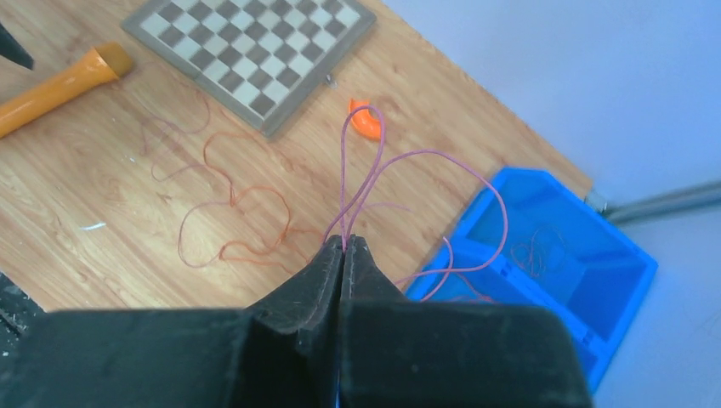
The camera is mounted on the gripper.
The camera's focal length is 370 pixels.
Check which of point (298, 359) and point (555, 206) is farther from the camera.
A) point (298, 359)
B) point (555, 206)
B
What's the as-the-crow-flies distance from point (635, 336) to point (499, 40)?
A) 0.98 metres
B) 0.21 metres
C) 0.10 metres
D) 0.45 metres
D
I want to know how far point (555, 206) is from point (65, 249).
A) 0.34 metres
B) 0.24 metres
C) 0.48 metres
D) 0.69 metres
D
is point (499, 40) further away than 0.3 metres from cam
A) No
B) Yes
B
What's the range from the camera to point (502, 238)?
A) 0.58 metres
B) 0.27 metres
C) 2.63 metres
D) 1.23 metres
A
